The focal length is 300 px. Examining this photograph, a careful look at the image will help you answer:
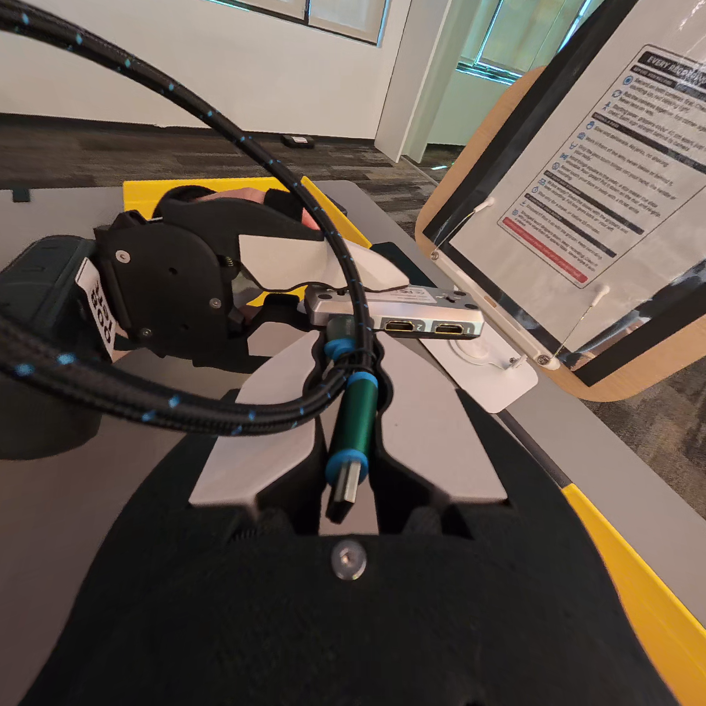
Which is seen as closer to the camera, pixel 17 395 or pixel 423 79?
pixel 17 395

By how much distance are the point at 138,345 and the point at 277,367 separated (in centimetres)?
12.5

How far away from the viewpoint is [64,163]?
5.602 ft

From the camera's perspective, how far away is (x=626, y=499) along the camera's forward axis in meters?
0.42

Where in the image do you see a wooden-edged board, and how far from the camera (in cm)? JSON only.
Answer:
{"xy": [596, 172], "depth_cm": 30.3}

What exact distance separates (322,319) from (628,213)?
33.9 cm

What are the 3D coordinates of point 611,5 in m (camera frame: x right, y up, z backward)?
(0.245, 0.329, -0.280)

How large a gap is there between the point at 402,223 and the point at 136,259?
2.45 m

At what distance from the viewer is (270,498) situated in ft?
0.21

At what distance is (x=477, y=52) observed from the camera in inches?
127.00

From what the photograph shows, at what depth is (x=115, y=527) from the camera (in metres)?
0.06

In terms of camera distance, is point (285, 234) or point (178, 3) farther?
point (178, 3)

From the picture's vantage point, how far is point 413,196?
2.71 meters

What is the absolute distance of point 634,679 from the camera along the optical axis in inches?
1.63

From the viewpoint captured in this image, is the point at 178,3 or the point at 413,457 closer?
the point at 413,457

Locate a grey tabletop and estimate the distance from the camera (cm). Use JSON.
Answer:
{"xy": [565, 431], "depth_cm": 46.5}

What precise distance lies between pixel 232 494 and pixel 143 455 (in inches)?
12.30

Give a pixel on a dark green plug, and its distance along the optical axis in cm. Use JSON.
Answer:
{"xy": [340, 326], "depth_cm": 12.8}

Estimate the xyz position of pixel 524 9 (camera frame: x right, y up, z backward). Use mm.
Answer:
(1845, 3689, -3180)

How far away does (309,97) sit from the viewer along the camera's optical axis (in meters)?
2.60
